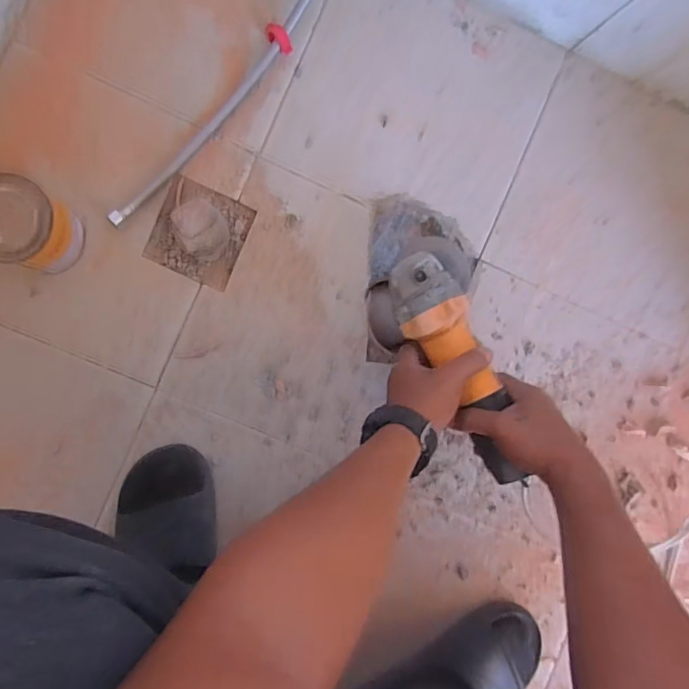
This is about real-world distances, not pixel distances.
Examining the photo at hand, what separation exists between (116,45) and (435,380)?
0.510m

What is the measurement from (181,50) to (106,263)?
0.262 m

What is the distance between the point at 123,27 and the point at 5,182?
247 mm

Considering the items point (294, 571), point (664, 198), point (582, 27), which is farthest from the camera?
point (664, 198)

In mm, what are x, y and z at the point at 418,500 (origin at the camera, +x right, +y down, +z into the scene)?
(87, 193, 624)

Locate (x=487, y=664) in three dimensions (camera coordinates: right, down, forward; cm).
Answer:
(16.0, 36.8, 59.5)

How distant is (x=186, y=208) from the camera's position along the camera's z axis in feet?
1.605

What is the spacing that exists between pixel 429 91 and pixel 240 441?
19.12 inches

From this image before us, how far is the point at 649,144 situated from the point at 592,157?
7.9 centimetres

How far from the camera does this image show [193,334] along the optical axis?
556 millimetres

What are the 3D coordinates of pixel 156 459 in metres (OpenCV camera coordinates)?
(-0.209, 0.126, 0.523)

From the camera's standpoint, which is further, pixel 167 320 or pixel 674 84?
pixel 674 84

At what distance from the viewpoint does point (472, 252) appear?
62.7 cm

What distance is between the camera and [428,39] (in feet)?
2.001

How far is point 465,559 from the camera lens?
2.089ft

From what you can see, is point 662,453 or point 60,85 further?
point 662,453

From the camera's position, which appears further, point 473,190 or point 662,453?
point 662,453

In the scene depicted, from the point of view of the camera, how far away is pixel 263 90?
566mm

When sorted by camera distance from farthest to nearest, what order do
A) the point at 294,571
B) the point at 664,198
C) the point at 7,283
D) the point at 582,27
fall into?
the point at 664,198
the point at 582,27
the point at 7,283
the point at 294,571

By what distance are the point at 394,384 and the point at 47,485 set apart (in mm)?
407

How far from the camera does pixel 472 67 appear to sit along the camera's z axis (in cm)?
61.9

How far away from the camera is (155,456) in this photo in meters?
0.523

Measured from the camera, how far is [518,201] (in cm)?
63.8
